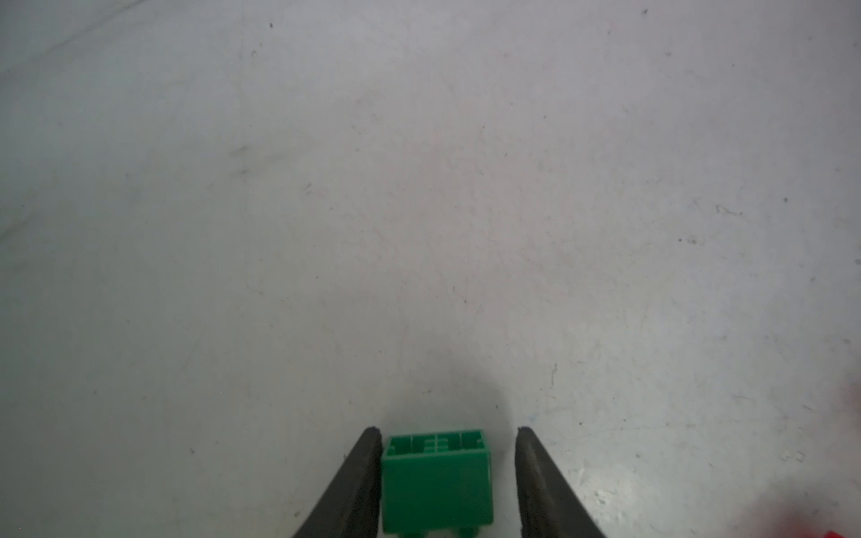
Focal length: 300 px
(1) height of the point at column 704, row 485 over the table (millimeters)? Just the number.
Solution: 0
